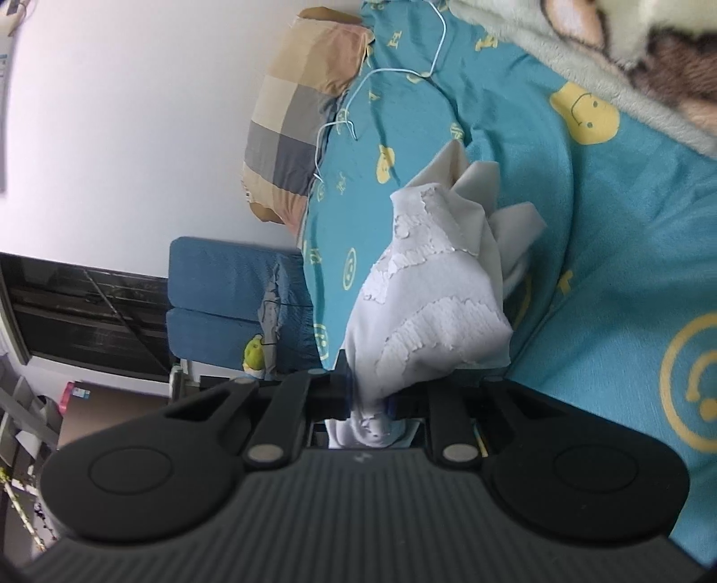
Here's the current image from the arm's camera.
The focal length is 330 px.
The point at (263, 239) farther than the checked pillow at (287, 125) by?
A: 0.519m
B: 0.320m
A
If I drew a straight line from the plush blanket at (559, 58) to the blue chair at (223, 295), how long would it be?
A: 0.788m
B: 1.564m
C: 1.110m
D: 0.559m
B
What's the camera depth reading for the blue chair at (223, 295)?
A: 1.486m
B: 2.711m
A
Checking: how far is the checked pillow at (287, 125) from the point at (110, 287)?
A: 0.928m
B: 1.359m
B
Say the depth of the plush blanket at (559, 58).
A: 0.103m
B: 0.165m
B
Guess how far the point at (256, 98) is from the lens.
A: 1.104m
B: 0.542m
A
